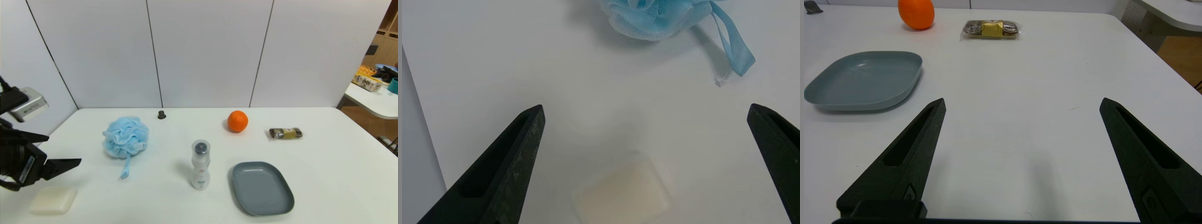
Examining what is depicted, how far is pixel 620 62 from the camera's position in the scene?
0.300 m

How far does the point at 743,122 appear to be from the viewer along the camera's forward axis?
9.84 inches

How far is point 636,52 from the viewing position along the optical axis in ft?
0.968

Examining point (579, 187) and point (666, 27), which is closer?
point (666, 27)

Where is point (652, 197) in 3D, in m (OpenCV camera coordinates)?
(0.047, 0.077, 0.246)

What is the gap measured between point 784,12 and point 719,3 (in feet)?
0.199

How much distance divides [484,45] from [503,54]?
31mm

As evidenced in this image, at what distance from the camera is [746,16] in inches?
10.27

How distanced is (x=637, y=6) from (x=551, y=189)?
209 millimetres

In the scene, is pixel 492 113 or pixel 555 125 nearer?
pixel 555 125

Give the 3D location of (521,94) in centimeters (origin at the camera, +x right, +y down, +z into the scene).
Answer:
(-9.3, -2.1, 33.7)

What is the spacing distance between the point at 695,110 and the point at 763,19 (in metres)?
0.109

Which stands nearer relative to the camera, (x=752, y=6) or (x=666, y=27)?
(x=666, y=27)

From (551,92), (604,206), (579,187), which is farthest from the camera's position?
(551,92)

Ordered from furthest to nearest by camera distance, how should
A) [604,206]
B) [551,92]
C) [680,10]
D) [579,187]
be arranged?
[551,92]
[579,187]
[604,206]
[680,10]

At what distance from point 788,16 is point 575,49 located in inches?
8.59

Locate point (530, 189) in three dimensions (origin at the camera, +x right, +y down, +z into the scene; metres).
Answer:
(-0.078, 0.087, 0.318)

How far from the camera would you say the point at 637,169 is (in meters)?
0.253

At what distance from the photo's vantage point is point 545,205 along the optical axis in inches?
12.18

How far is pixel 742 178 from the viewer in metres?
0.245

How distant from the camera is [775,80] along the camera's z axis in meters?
0.245

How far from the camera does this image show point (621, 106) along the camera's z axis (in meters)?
0.293

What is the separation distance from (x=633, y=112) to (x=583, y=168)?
0.081 meters
